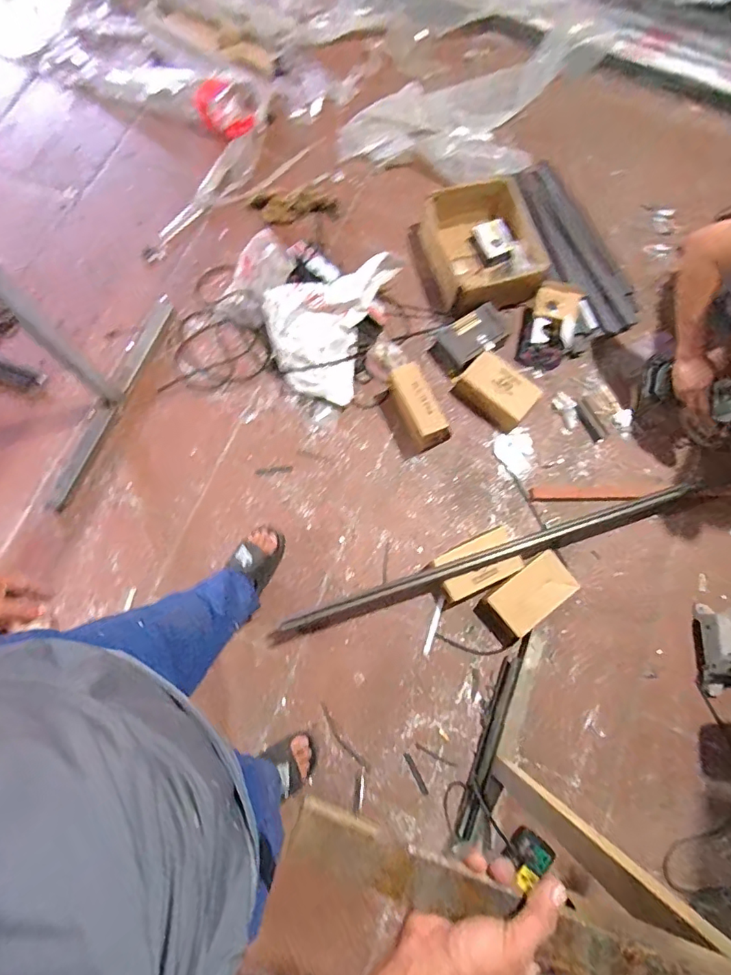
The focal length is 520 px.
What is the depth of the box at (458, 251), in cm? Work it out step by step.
Edges: (459, 185), (501, 309)
Physical span ≈ 39.2 cm
Apparent span = √((501 − 459)² + (309 − 185)²) = 131 px
Distance from the camera = focal length × physical span ÷ apparent span = 520 × 39.2 ÷ 131 = 155.6 cm
